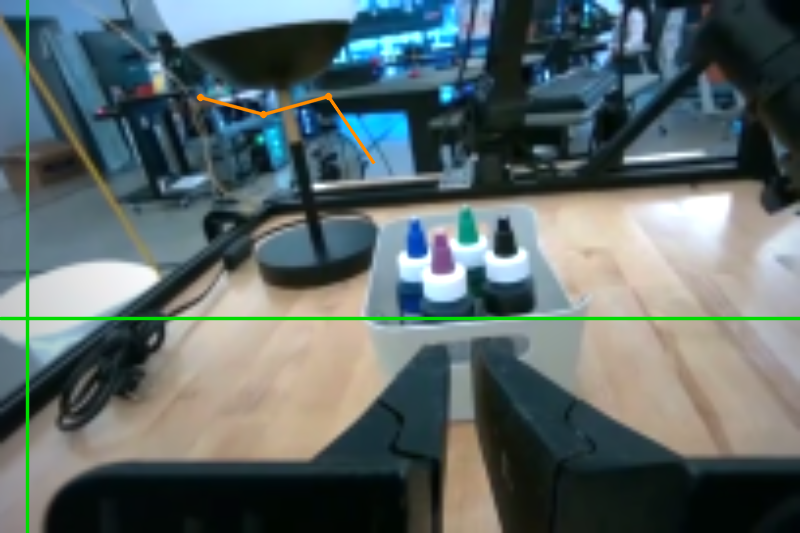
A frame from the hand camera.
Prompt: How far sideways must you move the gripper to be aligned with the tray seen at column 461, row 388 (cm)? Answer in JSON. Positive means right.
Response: {"right_cm": 2}

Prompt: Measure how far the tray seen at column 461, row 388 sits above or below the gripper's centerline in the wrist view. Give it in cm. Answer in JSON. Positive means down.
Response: {"down_cm": 12}

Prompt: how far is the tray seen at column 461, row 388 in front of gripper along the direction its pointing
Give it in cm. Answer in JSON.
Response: {"result_cm": 16}

